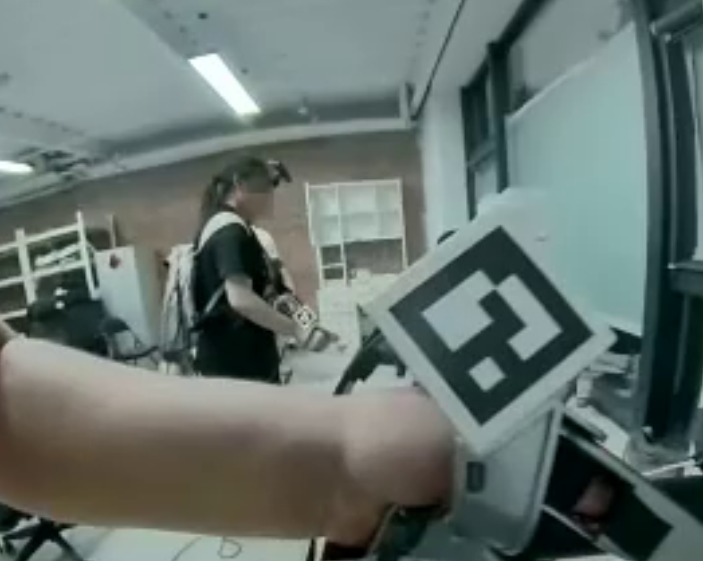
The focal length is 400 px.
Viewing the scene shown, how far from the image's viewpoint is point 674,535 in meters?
0.110

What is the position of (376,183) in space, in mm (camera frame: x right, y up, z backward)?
(294, 1164, -4919)

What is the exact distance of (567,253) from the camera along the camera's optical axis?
6.722ft

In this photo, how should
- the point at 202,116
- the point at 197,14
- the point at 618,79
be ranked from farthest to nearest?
the point at 202,116
the point at 197,14
the point at 618,79

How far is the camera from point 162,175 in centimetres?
512.3

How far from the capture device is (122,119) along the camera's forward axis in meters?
4.340

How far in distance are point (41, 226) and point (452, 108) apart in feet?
18.527

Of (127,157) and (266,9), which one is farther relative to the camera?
(127,157)

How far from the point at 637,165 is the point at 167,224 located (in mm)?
5089

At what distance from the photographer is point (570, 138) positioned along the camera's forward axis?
77.83 inches

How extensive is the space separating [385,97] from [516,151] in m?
2.463

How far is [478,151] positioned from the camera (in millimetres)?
3667

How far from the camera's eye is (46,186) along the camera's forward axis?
17.271ft

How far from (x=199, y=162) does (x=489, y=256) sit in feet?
18.109

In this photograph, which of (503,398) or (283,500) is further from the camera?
(283,500)

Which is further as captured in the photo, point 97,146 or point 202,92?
point 97,146

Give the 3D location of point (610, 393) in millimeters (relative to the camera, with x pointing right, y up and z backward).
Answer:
(1209, -487, -1610)

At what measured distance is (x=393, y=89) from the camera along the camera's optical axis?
4.708 metres

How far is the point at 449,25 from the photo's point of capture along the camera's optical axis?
9.384 ft

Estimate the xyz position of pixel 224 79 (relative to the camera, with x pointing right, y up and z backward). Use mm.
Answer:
(-1028, 1639, -3205)

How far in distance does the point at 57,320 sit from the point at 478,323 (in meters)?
5.597

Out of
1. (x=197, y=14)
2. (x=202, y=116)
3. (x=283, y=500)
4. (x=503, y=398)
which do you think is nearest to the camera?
(x=503, y=398)

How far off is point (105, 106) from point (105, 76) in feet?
2.211
